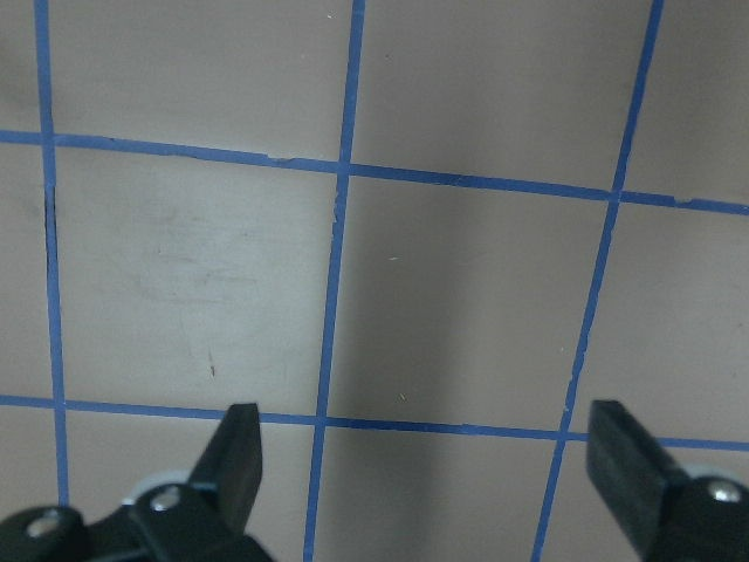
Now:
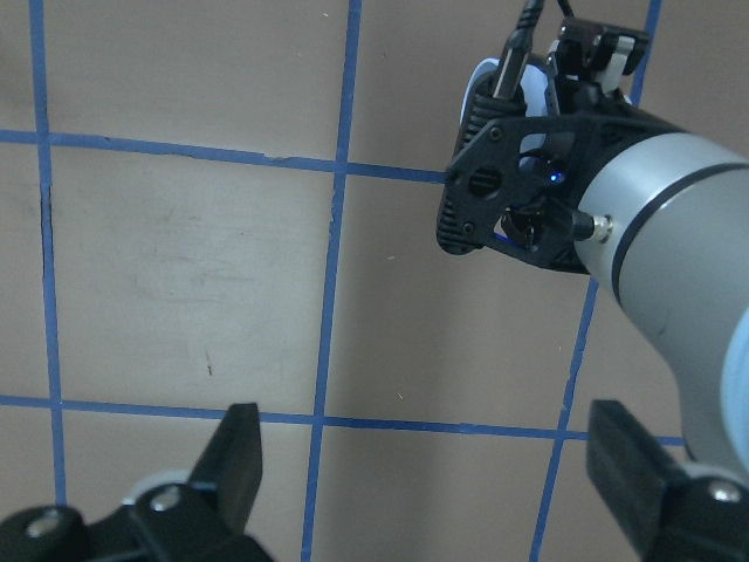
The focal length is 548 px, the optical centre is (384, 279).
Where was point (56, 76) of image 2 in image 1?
[61, 77]
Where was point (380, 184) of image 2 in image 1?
[383, 185]
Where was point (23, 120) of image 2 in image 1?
[28, 120]
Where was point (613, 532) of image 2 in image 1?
[615, 533]
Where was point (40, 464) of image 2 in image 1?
[42, 464]
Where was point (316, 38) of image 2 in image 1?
[320, 39]
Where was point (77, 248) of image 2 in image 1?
[81, 249]
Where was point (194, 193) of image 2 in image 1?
[198, 194]
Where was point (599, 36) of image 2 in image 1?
moved
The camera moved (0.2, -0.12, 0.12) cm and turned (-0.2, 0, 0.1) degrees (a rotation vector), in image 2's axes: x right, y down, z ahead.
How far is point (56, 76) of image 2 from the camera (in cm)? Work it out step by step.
Same point in image 1: (61, 77)
Lens distortion: small
Without the rotation = (61, 77) rotated by (0.2, 0, -0.1) degrees = (60, 75)
Shift in x = 60 − 56 = 4 px, too small to triangulate
Estimated depth ≈ 42.3 cm
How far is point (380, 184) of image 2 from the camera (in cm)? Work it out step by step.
Same point in image 1: (383, 185)
Lens distortion: small
Without the rotation = (383, 185) rotated by (0.2, 0, -0.1) degrees = (383, 183)
Shift in x = 383 − 380 = 3 px, too small to triangulate
Estimated depth ≈ 46.2 cm
